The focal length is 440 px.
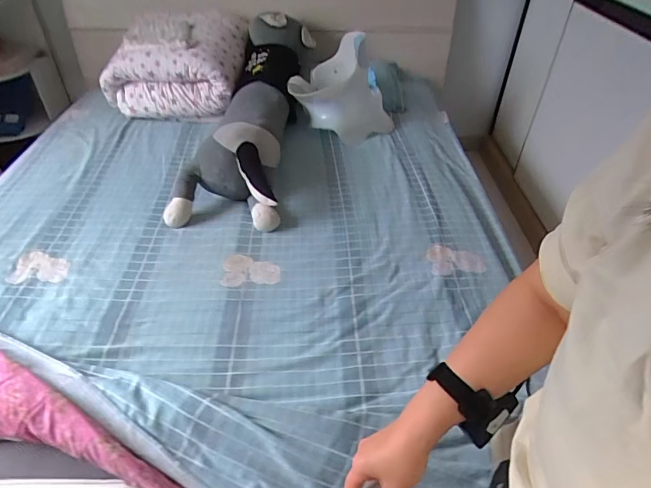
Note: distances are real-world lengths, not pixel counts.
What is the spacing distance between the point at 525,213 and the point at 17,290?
180.7 centimetres

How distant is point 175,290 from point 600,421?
40.17 inches

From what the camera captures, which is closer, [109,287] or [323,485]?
[323,485]

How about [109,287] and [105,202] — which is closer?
[109,287]

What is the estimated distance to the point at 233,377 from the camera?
0.929 meters

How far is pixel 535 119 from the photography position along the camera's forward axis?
71.16 inches

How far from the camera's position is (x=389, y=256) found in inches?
47.46

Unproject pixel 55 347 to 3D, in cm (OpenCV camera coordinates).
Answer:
(-59.8, 22.8, 96.8)

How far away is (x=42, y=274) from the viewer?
3.742 ft

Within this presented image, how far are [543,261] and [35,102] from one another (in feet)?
7.771

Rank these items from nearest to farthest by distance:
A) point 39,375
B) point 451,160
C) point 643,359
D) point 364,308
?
point 643,359, point 39,375, point 364,308, point 451,160

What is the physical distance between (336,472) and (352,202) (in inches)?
31.66

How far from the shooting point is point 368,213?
52.49 inches

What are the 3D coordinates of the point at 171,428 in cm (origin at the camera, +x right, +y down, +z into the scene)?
(-28.5, 34.0, 80.7)

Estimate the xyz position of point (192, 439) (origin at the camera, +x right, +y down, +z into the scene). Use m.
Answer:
(-0.241, 0.355, 0.792)

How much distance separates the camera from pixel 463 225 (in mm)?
1306

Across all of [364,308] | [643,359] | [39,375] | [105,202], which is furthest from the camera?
[105,202]

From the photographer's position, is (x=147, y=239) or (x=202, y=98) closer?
(x=147, y=239)

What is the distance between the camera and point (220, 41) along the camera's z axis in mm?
1796

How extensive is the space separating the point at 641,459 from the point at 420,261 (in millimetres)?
1007

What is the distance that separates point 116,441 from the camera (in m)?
0.772

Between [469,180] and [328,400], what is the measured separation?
94.6 cm

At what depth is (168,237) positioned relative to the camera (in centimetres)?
126.5
